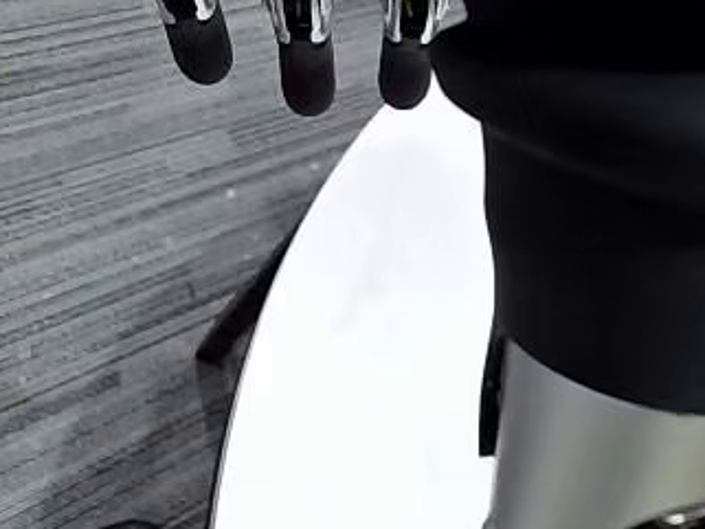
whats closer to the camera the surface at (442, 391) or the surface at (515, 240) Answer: The surface at (515, 240).
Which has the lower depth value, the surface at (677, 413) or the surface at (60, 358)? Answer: The surface at (677, 413).
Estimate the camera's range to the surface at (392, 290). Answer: 30.6 cm.
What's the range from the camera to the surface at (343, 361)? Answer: 29.1 cm.
